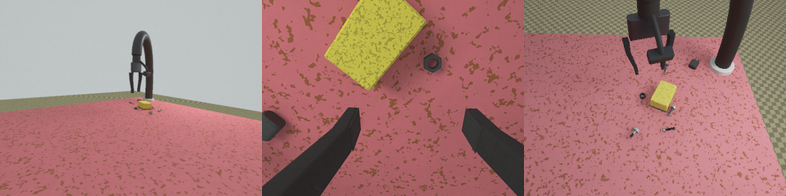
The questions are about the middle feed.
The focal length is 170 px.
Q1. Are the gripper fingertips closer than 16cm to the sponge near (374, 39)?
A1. Yes

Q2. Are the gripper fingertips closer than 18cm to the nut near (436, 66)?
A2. Yes

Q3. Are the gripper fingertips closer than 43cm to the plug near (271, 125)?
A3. Yes

